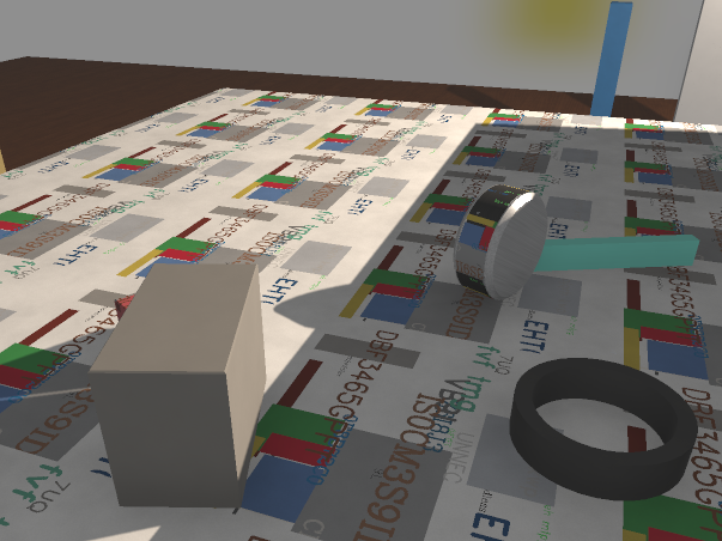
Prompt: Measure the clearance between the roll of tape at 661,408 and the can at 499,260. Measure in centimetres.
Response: 10

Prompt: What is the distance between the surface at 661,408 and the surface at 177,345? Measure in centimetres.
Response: 27

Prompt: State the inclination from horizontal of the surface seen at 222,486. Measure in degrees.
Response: 90

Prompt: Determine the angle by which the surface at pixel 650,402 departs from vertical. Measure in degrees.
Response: 0

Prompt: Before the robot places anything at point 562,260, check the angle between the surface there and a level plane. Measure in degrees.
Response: 90

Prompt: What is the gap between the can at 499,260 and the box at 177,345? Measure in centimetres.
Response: 17

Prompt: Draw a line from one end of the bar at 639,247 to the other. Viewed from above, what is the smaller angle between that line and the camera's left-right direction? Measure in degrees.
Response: 6

